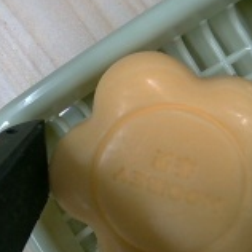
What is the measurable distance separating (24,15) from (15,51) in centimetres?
1.5

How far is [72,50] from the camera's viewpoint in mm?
138

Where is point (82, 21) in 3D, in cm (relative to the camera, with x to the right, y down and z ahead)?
(-1.7, -4.1, 13.7)

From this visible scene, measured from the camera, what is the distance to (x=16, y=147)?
79 millimetres

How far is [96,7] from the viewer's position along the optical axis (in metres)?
0.135

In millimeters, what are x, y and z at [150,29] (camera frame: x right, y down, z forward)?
(8, -32, 113)

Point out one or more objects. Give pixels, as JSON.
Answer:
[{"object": "orange flower-shaped soap bar", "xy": [174, 174]}]

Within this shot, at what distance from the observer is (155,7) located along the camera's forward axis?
0.113 m

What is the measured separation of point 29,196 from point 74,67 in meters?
0.052

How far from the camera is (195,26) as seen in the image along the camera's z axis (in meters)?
0.116

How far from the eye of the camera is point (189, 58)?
11.9 cm

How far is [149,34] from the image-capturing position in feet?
0.373

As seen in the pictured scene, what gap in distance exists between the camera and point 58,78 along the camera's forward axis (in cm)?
11.9

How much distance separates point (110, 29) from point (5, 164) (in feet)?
0.261

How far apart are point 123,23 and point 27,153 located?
0.241 feet
